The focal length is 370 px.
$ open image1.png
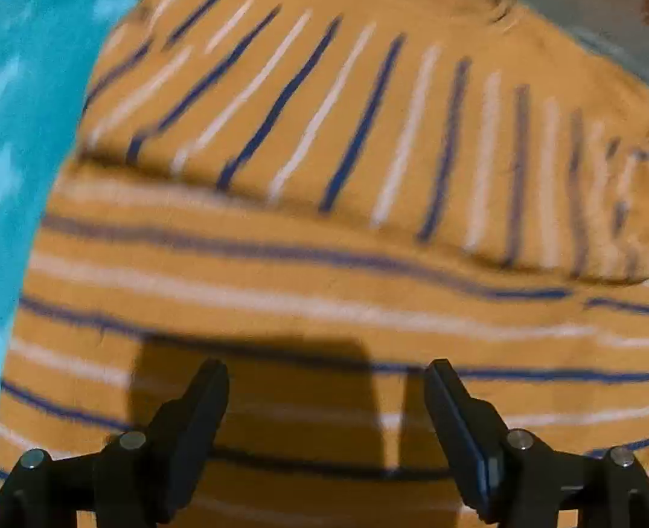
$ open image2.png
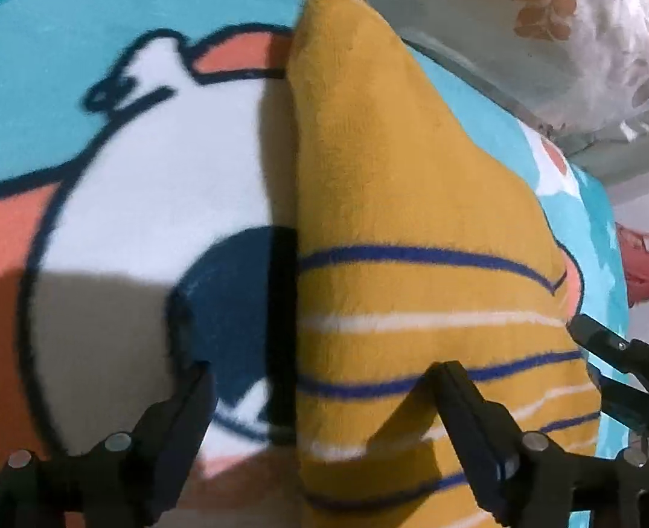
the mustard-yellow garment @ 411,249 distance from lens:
11.7 cm
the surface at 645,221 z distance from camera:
72.0 cm
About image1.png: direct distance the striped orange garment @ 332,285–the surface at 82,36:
26.0 cm
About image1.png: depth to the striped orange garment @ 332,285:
14.5 cm
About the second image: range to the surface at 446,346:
11.8 cm
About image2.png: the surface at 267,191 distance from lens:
15.4 cm
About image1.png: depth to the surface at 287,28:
18.3 cm
